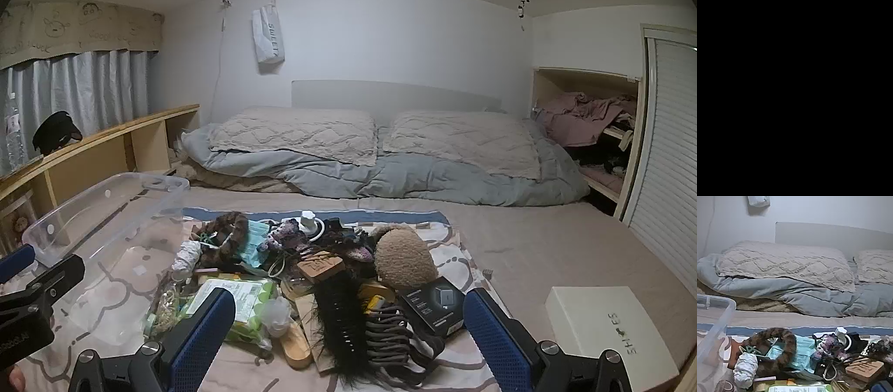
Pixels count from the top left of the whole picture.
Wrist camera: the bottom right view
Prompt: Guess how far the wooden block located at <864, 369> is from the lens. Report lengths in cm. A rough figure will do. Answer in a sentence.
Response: The wooden block located at <864, 369> sits 43 cm from the camera.

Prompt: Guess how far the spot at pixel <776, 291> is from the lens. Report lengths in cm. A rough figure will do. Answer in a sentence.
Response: The spot at pixel <776, 291> sits 97 cm from the camera.

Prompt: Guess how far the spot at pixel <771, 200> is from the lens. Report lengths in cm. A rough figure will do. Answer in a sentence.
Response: The spot at pixel <771, 200> sits 130 cm from the camera.

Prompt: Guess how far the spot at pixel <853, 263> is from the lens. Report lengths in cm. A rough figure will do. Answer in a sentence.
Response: The spot at pixel <853, 263> sits 124 cm from the camera.

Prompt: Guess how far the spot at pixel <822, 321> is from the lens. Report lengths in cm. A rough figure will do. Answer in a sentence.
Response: The spot at pixel <822, 321> sits 90 cm from the camera.

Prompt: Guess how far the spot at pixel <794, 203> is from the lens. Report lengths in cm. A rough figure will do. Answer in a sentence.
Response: The spot at pixel <794, 203> sits 132 cm from the camera.

